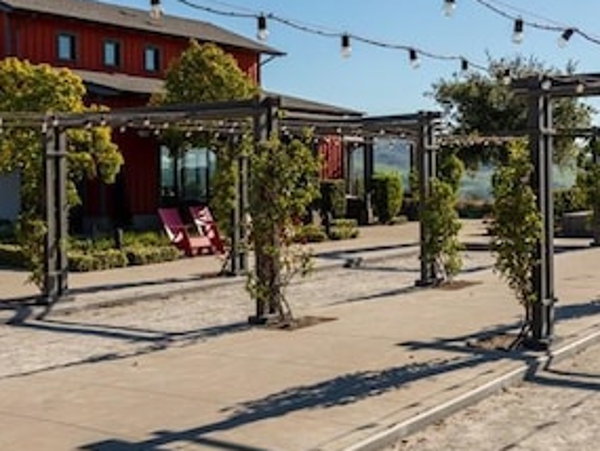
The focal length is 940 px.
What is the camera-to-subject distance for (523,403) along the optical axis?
301 inches

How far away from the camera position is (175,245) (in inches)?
764

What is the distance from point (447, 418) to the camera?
7.13m

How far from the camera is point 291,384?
7846mm

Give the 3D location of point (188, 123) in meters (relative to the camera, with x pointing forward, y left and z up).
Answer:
(16.07, 1.90, 1.75)

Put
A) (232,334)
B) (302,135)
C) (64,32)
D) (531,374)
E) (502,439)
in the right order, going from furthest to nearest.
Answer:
(64,32) > (302,135) > (232,334) > (531,374) > (502,439)

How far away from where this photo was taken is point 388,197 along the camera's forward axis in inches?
1203

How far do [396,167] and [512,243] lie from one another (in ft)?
83.4

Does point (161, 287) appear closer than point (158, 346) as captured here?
No

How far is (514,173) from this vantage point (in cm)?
938

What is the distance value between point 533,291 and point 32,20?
20555 millimetres

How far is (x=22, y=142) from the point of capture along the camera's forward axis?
19.4 metres

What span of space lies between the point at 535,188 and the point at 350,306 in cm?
382

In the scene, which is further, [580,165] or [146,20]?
[146,20]

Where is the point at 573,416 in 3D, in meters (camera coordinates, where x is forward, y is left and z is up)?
(7.18, -2.09, -1.44)

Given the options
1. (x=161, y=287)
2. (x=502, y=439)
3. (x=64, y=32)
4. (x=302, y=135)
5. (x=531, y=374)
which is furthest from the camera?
(x=64, y=32)

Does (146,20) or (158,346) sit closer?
(158,346)

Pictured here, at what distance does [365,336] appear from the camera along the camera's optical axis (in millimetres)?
10085

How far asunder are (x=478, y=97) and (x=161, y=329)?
28.9m

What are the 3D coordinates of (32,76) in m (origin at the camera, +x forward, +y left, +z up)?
(20.28, 5.74, 3.21)

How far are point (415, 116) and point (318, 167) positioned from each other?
4.45m

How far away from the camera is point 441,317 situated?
11.3m

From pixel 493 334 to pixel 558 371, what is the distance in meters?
1.35
